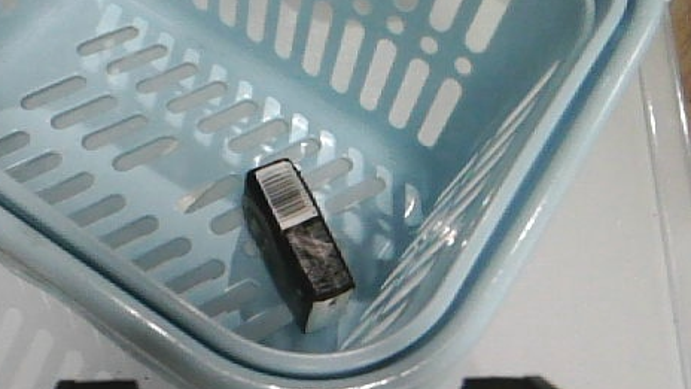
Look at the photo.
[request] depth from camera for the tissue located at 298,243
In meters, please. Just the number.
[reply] 0.334
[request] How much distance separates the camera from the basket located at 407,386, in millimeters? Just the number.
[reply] 186
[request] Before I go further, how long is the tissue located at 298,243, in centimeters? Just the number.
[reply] 7.6
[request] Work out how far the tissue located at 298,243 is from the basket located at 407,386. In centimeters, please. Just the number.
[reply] 15.4
